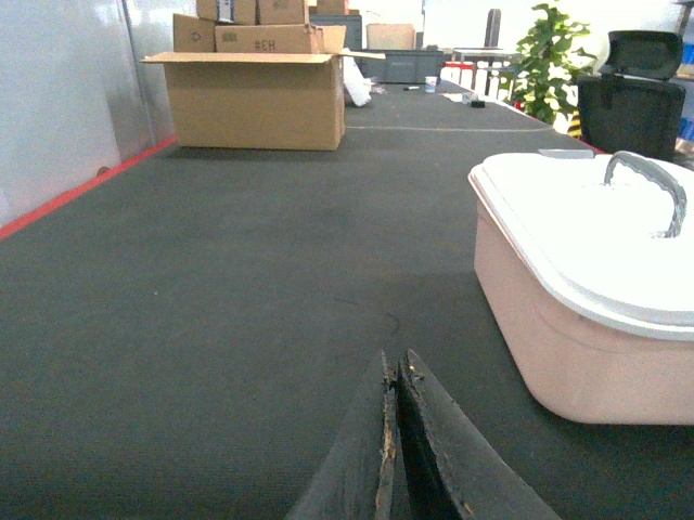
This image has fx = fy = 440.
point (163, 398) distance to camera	392 millimeters
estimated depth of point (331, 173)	1017 millimeters
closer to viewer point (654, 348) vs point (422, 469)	point (422, 469)
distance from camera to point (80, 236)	697 millimeters
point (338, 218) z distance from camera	777 millimeters
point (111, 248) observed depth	663 millimeters
